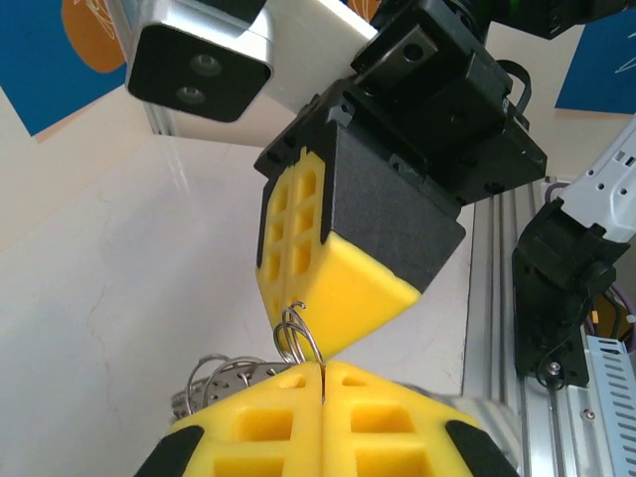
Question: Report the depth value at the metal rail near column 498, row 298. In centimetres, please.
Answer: 50.4 centimetres

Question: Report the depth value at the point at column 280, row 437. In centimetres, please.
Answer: 7.0 centimetres

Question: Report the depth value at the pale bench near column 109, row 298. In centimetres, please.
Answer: 53.3 centimetres

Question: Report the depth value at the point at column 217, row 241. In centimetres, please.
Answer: 60.9 centimetres

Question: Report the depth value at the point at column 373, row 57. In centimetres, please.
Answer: 12.8 centimetres

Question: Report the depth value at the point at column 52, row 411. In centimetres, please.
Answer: 41.8 centimetres

